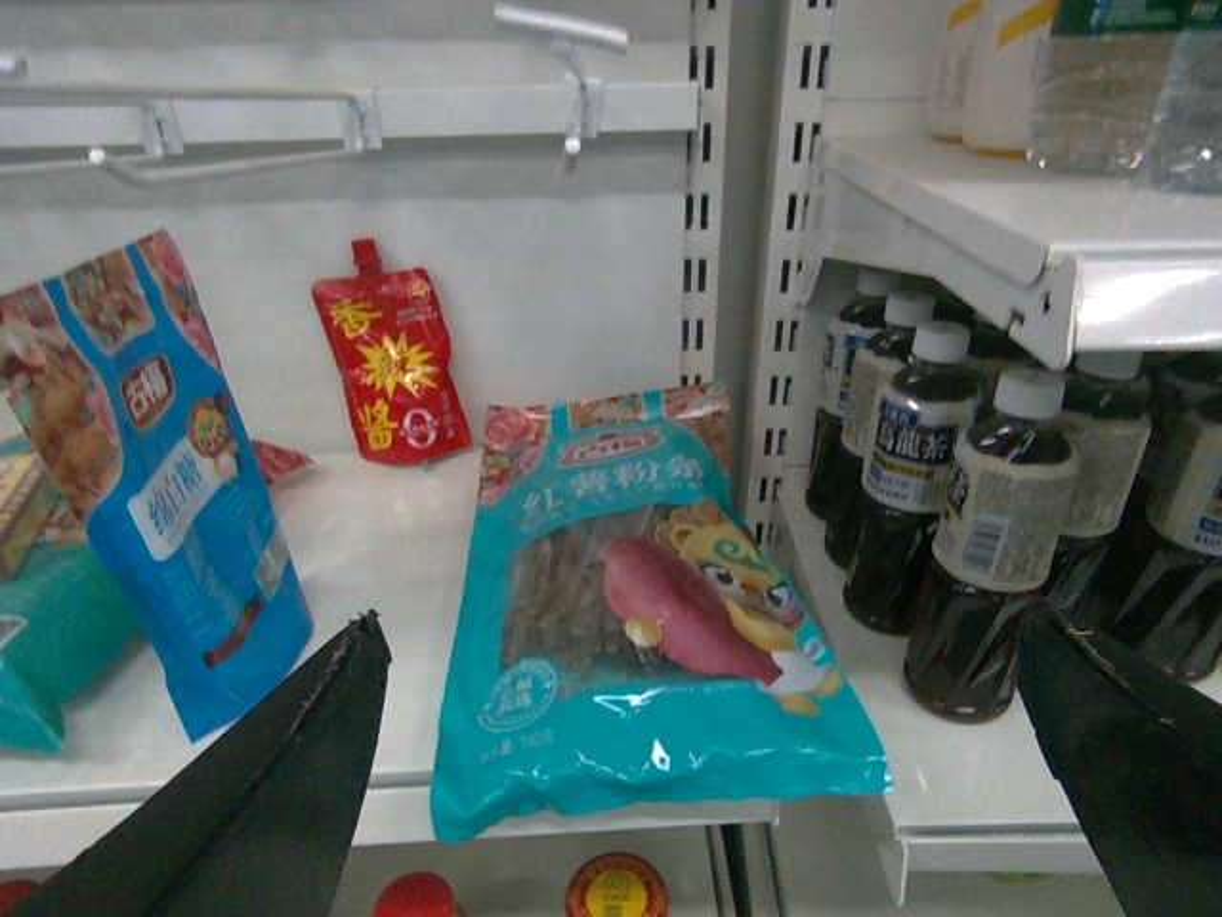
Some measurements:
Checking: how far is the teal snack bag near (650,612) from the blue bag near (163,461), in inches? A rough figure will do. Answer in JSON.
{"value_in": 9}
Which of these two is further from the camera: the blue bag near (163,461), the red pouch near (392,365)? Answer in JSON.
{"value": "red pouch"}
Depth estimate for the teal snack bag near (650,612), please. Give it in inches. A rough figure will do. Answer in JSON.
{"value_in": 16}
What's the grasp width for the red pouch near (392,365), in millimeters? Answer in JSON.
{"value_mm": 89}
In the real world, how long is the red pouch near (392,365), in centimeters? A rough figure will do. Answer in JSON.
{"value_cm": 17}
